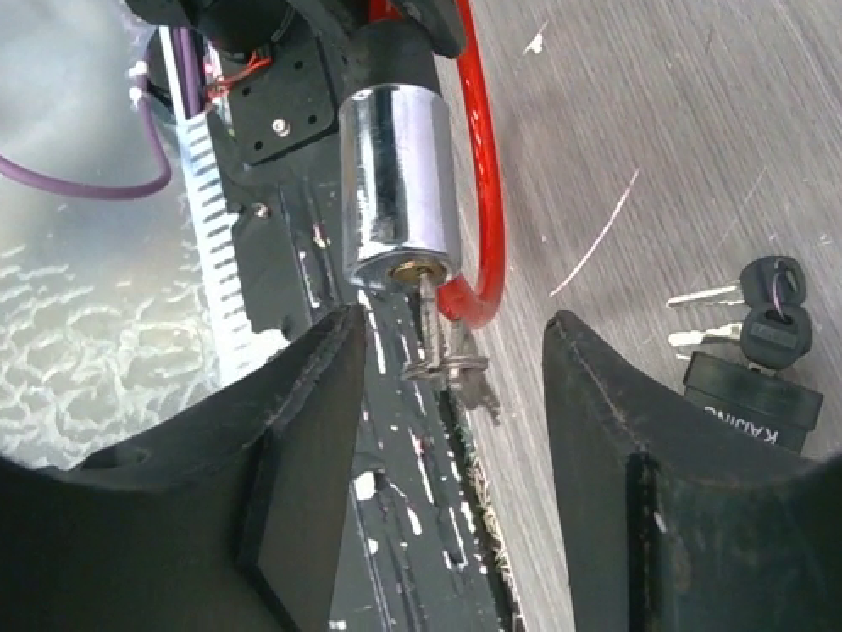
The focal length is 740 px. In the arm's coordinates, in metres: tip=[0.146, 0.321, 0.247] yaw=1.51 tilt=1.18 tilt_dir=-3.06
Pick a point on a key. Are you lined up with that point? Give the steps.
Key: at (775, 327)
Where the gripper would land if lowered straight down: (609, 393)
Offset right in the picture ≈ 0.078 m
Offset up in the picture ≈ 0.026 m
Picture right, in the arm's axes = (cos(yaw), sin(yaw)) = (cos(1.51), sin(1.51)) = (0.061, 0.998)
Picture up, in the arm's axes = (-sin(yaw), cos(yaw)) = (-0.998, 0.061)
Move = offset right * picture right + offset up * picture up = 0.078 * (0.061, 0.998) + 0.026 * (-0.998, 0.061) = (-0.021, 0.079) m
Goal = tip + move = (0.146, 0.321) + (-0.021, 0.079) = (0.125, 0.400) m
Length of the move = sqrt((-0.021)^2 + 0.079^2) = 0.082 m
Lined up (within 0.02 m)? 0.082 >= 0.02, so no
